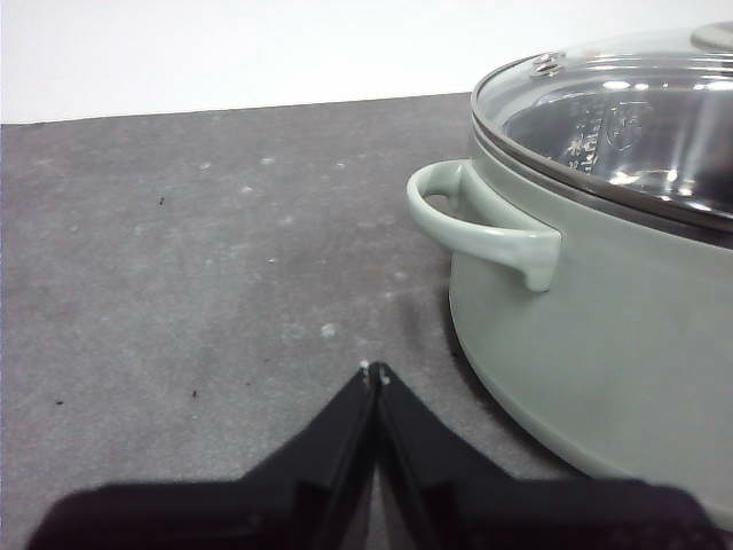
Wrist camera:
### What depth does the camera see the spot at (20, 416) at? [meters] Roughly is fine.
Roughly 0.28 m from the viewpoint.

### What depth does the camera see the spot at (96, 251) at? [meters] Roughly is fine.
Roughly 0.42 m from the viewpoint.

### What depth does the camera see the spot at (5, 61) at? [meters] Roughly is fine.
Roughly 0.67 m from the viewpoint.

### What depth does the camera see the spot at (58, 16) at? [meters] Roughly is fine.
Roughly 0.65 m from the viewpoint.

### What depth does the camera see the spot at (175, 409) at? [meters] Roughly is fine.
Roughly 0.28 m from the viewpoint.

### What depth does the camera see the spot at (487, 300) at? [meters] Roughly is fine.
Roughly 0.23 m from the viewpoint.

